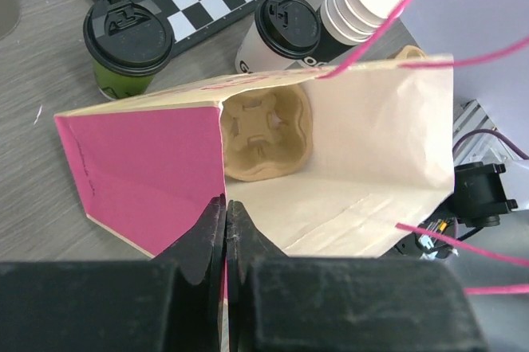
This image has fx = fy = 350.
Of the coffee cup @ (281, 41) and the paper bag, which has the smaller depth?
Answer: The paper bag is nearer the lens.
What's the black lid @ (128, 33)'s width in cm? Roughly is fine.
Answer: Around 9 cm across.
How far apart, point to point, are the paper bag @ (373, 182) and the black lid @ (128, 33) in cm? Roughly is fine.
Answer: Roughly 28 cm.
